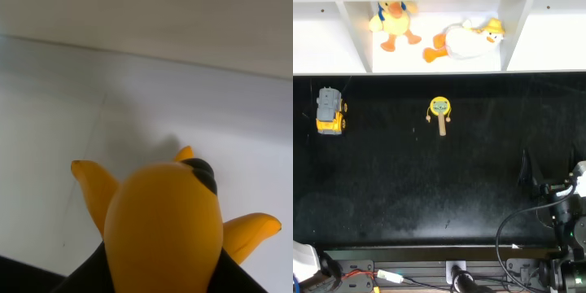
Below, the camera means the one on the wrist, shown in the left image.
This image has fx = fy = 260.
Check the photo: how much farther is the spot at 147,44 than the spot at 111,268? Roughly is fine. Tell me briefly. Depth-wise, the spot at 147,44 exceeds the spot at 111,268 by 16cm.
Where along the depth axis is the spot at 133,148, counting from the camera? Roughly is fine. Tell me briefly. The spot at 133,148 has a depth from the camera of 21cm.
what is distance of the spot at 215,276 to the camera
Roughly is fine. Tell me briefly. The spot at 215,276 lies at roughly 6cm from the camera.
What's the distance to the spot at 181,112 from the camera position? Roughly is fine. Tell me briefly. In this image, the depth of the spot at 181,112 is roughly 22cm.
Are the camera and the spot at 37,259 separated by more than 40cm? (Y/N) N.
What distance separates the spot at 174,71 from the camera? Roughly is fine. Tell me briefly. From the viewpoint of this photo, the spot at 174,71 is 23cm away.
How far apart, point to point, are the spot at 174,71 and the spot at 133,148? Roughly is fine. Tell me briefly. The 3D distance between the spot at 174,71 and the spot at 133,148 comes to 8cm.
